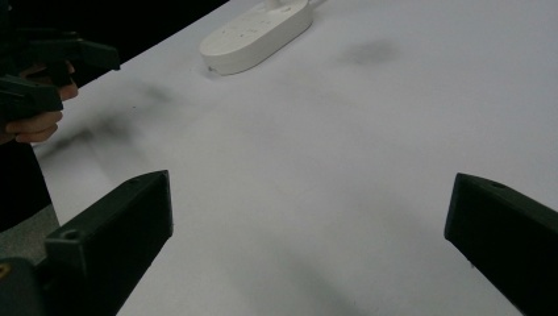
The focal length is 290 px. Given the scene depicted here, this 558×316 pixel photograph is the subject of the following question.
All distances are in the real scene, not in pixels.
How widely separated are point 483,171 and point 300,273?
0.134m

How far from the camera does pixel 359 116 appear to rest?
0.822 feet

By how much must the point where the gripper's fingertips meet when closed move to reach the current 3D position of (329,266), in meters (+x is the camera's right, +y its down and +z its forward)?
(0.022, 0.057, 0.059)

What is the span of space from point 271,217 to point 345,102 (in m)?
0.133

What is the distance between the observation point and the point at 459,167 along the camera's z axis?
18.9cm

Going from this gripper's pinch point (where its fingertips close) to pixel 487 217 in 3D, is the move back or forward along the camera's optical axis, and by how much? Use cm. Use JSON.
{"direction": "back", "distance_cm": 3.5}

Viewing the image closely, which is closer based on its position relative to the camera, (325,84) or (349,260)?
(349,260)

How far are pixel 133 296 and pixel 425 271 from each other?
0.617 feet

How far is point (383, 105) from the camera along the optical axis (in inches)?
9.84

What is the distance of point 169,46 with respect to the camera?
519 millimetres

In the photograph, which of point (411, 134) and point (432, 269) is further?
point (411, 134)

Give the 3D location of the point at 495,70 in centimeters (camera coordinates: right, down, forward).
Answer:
(18.3, -7.5, 23.9)

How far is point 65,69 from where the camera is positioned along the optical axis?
0.322 m

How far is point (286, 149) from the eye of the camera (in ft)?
0.820

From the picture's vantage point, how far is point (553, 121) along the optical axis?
0.629ft

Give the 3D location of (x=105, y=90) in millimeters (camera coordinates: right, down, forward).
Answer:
(-282, -113, 466)

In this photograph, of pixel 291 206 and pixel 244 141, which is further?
pixel 244 141

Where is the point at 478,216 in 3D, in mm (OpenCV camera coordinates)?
(56, 16, 80)

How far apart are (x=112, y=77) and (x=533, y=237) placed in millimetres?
583

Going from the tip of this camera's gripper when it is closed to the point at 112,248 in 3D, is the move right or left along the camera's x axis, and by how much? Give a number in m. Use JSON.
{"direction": "left", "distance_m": 0.047}

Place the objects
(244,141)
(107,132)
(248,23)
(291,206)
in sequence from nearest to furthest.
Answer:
(291,206) → (244,141) → (107,132) → (248,23)

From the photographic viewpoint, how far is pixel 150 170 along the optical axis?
0.287 meters

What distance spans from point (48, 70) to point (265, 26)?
25.4 cm

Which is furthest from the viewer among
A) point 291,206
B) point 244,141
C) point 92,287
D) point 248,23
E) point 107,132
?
point 248,23

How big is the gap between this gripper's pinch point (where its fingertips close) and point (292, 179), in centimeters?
11.3

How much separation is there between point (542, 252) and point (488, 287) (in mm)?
100

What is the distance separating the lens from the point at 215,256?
20.0 centimetres
